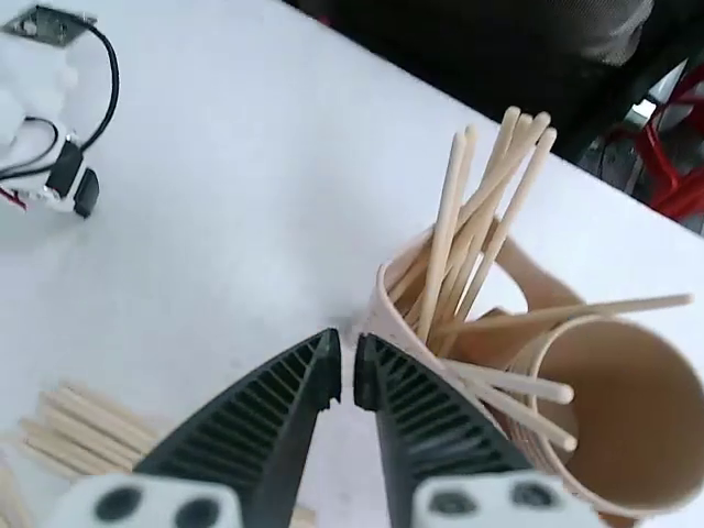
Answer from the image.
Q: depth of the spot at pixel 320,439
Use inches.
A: 13
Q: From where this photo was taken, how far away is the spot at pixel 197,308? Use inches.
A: 14
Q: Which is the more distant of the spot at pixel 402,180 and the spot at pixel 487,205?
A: spot at pixel 402,180
